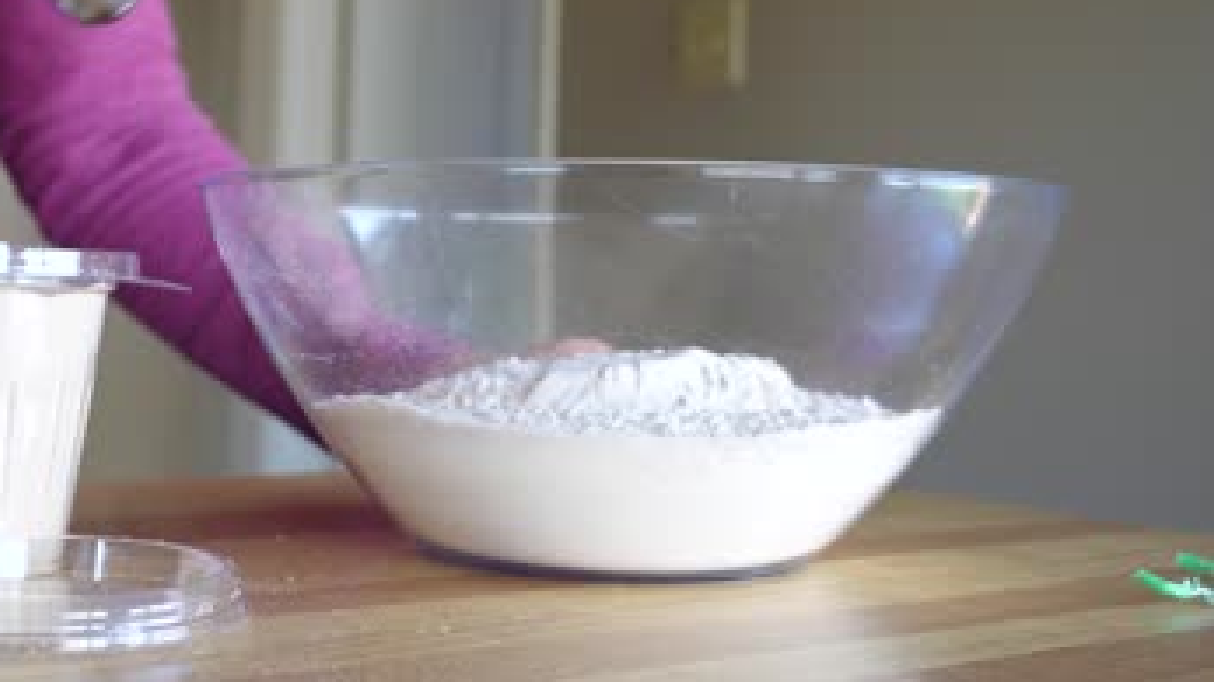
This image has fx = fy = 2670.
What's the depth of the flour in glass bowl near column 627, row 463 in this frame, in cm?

Around 73.2 centimeters.

